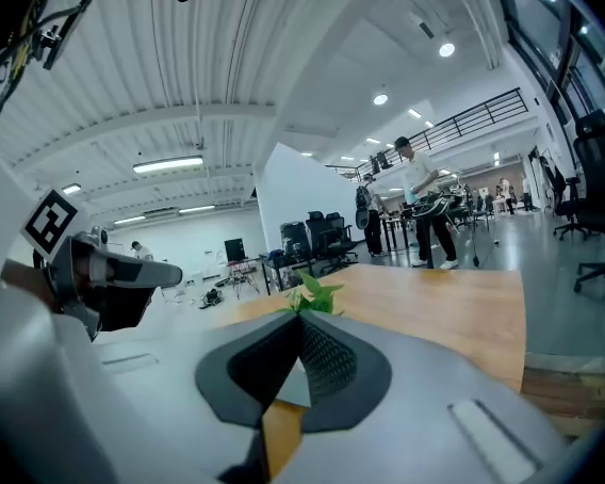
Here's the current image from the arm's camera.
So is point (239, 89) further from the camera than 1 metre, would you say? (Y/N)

Y.

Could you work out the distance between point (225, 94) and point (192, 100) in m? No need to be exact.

0.4

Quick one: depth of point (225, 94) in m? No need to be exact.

1.4

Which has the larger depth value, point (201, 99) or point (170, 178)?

point (170, 178)

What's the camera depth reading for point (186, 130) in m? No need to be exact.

1.8

